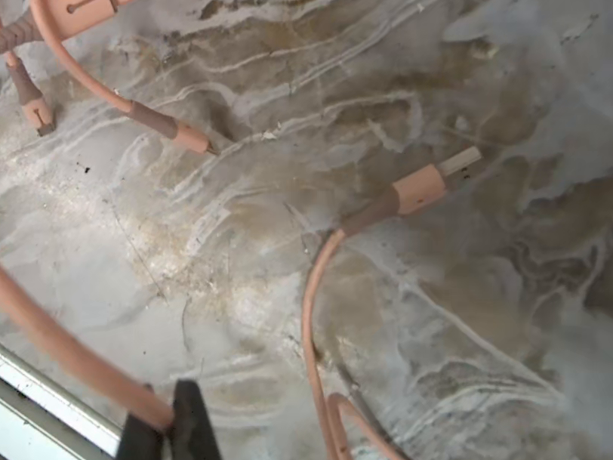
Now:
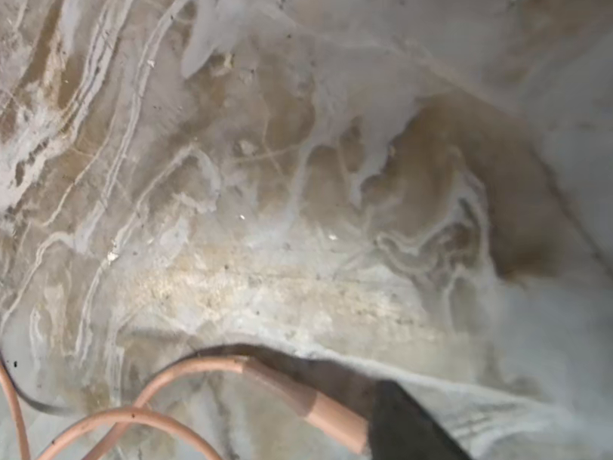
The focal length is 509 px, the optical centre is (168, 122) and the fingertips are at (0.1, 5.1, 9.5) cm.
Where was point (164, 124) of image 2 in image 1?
[398, 63]
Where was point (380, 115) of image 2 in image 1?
[578, 162]
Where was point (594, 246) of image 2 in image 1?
out of view
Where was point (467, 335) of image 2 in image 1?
[537, 330]
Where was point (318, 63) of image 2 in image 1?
[561, 99]
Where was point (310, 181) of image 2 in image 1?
[495, 176]
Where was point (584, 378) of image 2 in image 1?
[592, 385]
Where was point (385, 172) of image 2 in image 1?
[555, 201]
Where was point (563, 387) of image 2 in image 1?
[575, 385]
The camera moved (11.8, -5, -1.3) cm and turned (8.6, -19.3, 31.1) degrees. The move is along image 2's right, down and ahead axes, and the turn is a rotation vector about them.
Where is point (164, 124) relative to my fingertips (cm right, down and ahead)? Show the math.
In image 1: (398, 63)
Lens distortion: small
Without the rotation = (398, 63) rotated by (-8.6, 19.3, -31.1) degrees = (569, -52)
Disparity in x = 569 - 164 = 405 px
Pixels from centre = 569 - 168 = 401 px
Depth = (focal length · move right - pixels from centre · move ahead) / disparity = (509 · 11.8 - 401 · (-1.3)) / 405 = (6006.2 - (-521.3)) / 405 = 6527.5 / 405 = 16.1 cm
Right of the camera = (x - centre x) · depth / focal length = (164 - 168) · 16.1 / 509 = -0.1 cm
Down from the camera = (y - centre y) · depth / focal length = (124 - 122) · 16.1 / 509 = 0.1 cm
Offset = (right, down, depth) - fingertips = (-0.1, 0.1, 16.1) - (0.1, 5.1, 9.5) = (-0.2, -5.0, 6.6) cm
Would closing now pinch that exact spot? no
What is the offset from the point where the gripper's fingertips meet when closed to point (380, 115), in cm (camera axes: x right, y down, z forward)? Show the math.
In image 1: (578, 162)
Lens distortion: small
Without the rotation = (578, 162) rotated by (-8.6, 19.3, -31.1) degrees = (927, -103)
Disparity in x = 927 - 380 = 547 px
Pixels from centre = 927 - 168 = 759 px
Depth = (focal length · move right - pixels from centre · move ahead) / disparity = (509 · 11.8 - 759 · (-1.3)) / 547 = (6006.2 - (-986.7)) / 547 = 6992.9 / 547 = 12.8 cm
Right of the camera = (x - centre x) · depth / focal length = (380 - 168) · 12.8 / 509 = 5.3 cm
Down from the camera = (y - centre y) · depth / focal length = (115 - 122) · 12.8 / 509 = -0.2 cm
Offset = (right, down, depth) - fingertips = (5.3, -0.2, 12.8) - (0.1, 5.1, 9.5) = (5.2, -5.3, 3.3) cm
Would closing now pinch that exact spot? no
